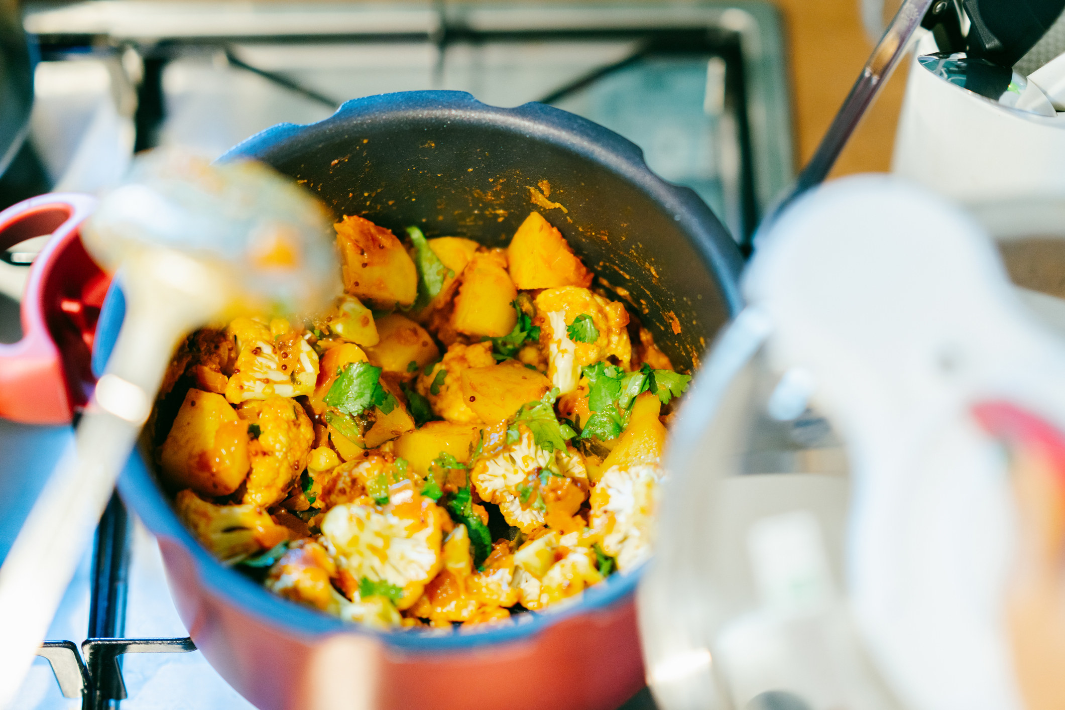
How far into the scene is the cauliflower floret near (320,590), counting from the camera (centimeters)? 32.0 cm.
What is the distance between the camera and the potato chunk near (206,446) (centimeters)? 35.1 cm.
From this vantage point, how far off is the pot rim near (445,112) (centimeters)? 37.1 cm.
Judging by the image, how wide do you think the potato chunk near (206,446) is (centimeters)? 3.6 cm.
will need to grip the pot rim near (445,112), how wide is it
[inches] 7.8 in.
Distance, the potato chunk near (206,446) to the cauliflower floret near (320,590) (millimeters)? 69 mm.
